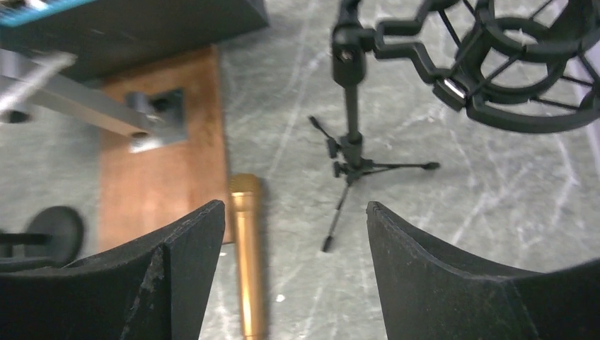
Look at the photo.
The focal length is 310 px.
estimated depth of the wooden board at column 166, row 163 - 49.0 cm
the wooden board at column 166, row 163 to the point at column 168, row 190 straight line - 4.6 cm
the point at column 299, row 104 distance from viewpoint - 49.2 cm
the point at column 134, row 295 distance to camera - 7.4 cm
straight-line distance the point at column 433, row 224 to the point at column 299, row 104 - 26.7 cm
